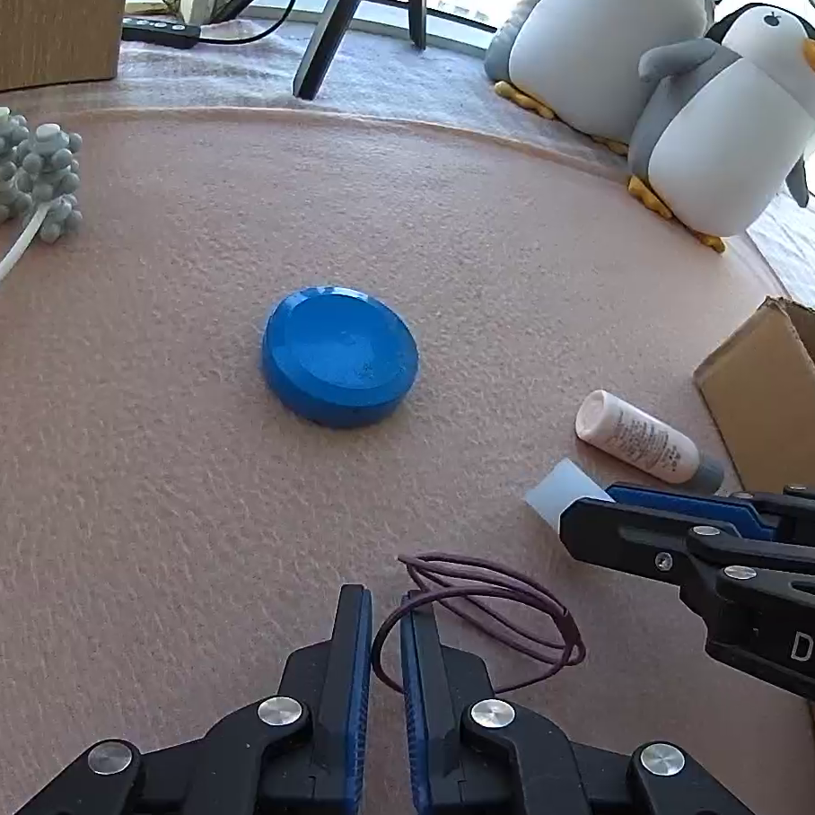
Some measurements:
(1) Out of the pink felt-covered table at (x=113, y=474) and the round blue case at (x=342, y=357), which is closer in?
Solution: the pink felt-covered table
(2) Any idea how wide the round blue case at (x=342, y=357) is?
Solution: around 51mm
